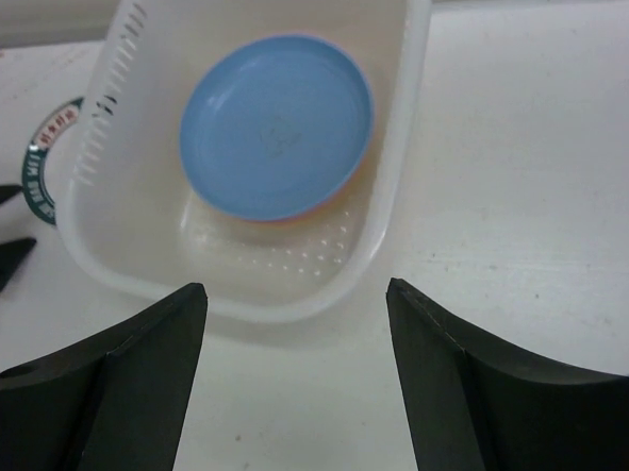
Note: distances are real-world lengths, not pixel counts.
straight-line distance the spot at 138,6 to the spot at 360,264: 32.7 cm
more distant: the spot at 2,258 or the spot at 138,6: The spot at 2,258
farther one between the spot at 360,264 and the spot at 575,247: The spot at 575,247
depth to the spot at 522,86: 44.7 cm
depth to the spot at 398,211: 44.2 cm
the spot at 398,211 to the spot at 292,236 dist: 11.7 cm
the spot at 292,236 z distance from camera: 46.1 cm
